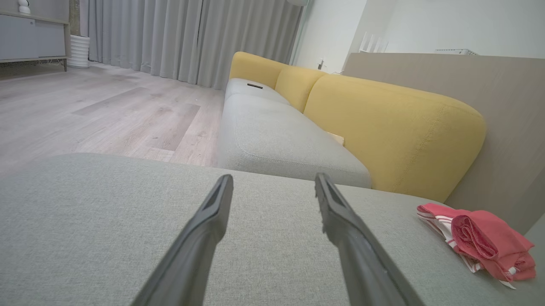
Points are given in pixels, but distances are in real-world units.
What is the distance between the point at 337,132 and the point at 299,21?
118.97 inches

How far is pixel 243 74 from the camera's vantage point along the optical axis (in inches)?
108.34

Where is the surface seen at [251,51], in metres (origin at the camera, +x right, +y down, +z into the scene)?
(-0.346, -1.829, 3.396)

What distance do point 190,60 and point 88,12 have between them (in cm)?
145.5

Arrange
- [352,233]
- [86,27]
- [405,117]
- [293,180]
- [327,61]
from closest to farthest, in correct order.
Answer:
[352,233] < [293,180] < [405,117] < [327,61] < [86,27]

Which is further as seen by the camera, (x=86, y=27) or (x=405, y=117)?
(x=86, y=27)

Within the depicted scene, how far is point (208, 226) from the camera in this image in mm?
75

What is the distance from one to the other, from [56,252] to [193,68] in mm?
3675

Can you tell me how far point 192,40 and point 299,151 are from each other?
3.322 metres

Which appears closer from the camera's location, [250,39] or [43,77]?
[43,77]

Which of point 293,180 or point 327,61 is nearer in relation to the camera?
point 293,180

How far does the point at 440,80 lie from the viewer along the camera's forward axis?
0.970 m

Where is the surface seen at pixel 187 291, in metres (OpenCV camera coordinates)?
(-0.023, 0.035, 0.056)

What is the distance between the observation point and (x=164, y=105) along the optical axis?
1976 mm

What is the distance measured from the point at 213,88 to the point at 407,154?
338.3 centimetres

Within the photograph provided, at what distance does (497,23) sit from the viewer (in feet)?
3.163

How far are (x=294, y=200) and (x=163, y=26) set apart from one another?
12.281 feet

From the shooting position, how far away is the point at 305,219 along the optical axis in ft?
1.141

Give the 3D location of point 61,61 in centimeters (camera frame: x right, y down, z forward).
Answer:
(-241.5, -116.0, 223.5)

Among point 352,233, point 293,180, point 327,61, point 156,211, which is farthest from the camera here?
point 327,61

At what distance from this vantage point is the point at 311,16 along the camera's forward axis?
2.823m

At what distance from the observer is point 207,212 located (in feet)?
0.262

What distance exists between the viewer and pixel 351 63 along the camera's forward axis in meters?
1.765
